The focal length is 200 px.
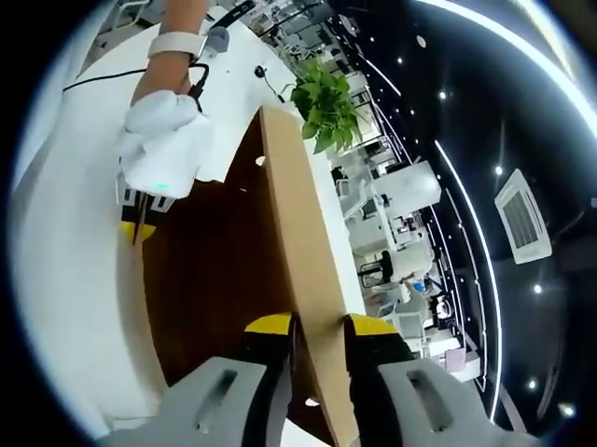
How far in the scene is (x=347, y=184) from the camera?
281.8cm

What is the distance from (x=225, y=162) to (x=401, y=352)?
1.495 feet

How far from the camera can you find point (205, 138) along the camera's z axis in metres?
0.124

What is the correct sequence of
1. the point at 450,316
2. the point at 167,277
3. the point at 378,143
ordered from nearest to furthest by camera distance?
1. the point at 167,277
2. the point at 450,316
3. the point at 378,143

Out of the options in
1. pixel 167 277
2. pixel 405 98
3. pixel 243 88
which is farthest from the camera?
pixel 405 98

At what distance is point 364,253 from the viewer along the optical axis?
3245 mm

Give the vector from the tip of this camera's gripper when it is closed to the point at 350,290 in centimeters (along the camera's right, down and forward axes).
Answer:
(15.3, 20.9, 66.7)

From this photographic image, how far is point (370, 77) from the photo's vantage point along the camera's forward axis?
15.379 feet

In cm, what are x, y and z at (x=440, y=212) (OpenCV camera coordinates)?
(354.9, -40.7, 457.8)

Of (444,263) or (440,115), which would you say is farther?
(444,263)

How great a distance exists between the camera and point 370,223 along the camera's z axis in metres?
3.186

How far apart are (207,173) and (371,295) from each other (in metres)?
2.905

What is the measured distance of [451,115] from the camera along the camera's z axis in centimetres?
254.0

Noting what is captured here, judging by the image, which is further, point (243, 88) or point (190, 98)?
point (243, 88)

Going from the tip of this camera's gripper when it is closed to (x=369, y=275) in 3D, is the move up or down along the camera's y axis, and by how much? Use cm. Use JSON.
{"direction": "down", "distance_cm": 63.0}

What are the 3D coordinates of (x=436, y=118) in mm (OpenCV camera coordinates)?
(2690, -2356, 3146)

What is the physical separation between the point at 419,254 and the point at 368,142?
14.057ft

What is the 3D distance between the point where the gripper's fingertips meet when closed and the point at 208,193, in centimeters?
22.9

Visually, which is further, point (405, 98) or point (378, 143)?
point (378, 143)

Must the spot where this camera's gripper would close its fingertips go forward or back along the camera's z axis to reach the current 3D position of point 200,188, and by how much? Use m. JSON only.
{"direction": "forward", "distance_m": 0.116}

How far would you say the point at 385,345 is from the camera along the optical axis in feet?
0.228

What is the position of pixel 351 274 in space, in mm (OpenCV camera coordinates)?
(180, 211, 863)

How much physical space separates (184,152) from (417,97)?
16.697 feet

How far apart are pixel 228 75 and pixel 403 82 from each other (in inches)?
195.72

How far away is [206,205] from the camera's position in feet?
0.881

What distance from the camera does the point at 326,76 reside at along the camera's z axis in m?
0.496

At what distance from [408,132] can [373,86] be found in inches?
76.35
